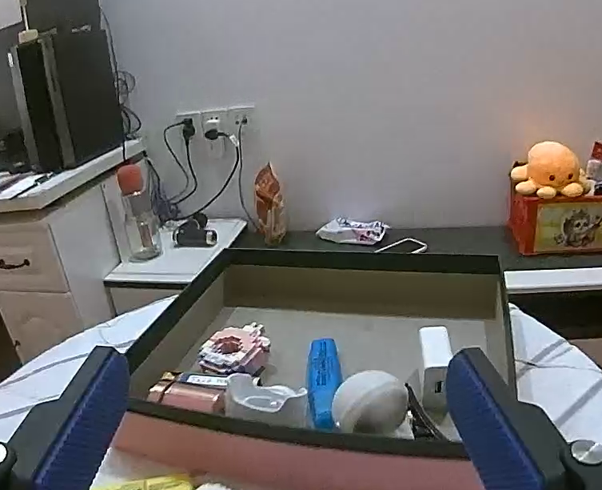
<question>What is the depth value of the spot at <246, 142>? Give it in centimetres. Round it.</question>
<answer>143 centimetres.</answer>
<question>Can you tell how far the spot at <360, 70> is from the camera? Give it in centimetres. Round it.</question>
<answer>128 centimetres.</answer>
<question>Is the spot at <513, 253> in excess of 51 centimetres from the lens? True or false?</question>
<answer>True.</answer>
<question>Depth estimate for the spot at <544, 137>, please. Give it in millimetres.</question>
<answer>1250 millimetres.</answer>
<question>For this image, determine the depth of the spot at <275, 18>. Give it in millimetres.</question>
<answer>1264 millimetres.</answer>
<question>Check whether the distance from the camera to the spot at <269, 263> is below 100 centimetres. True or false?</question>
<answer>True.</answer>
